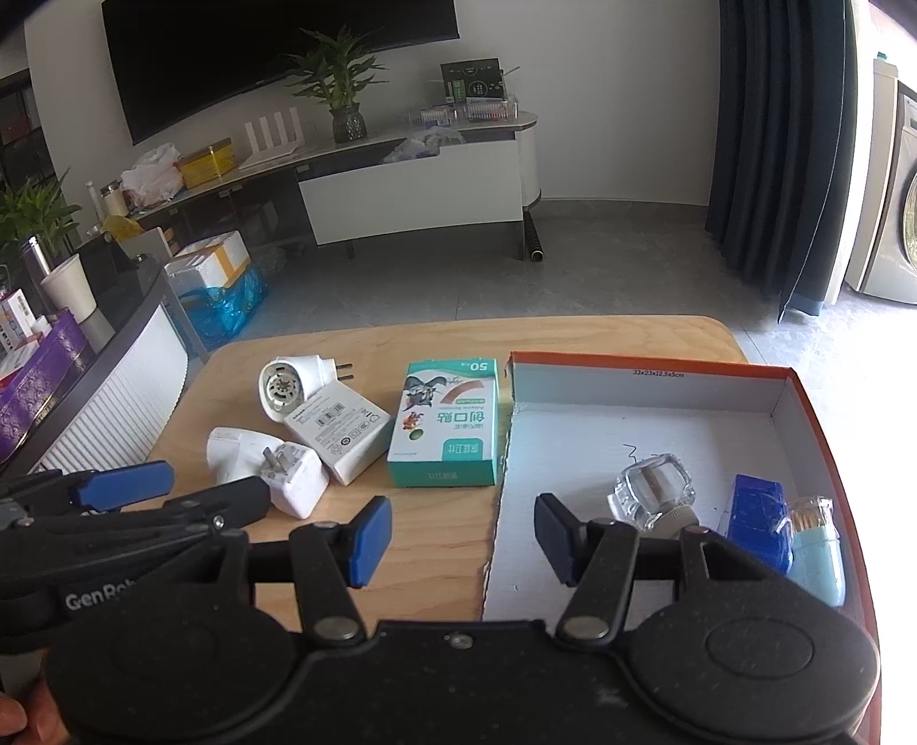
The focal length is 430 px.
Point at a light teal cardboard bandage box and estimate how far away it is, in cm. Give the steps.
Location: (444, 438)
Endpoints: (395, 422), (497, 422)
Size in the image = 497 − 395 = 102 px
Real size ≈ 7.2 cm
Depth = focal length × real size / size in the image = 430 × 7.2 / 102 = 30.4 cm
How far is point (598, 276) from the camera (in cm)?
121.4
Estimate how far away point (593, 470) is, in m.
0.284
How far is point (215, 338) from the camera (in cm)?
119.7
